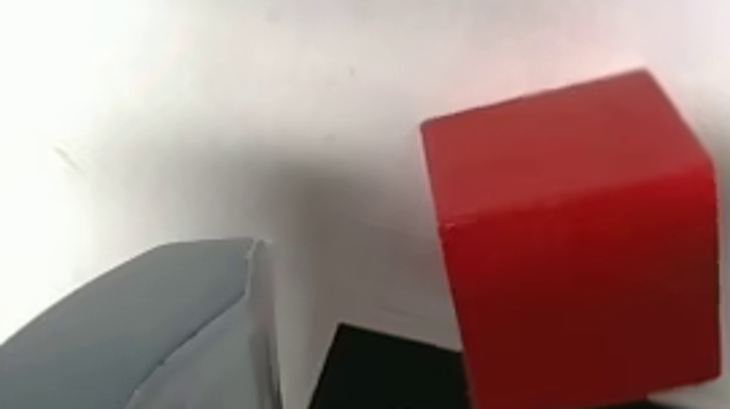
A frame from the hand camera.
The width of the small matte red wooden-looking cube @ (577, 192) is 4.0 cm.
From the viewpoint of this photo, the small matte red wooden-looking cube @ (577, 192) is 15.5 cm away.
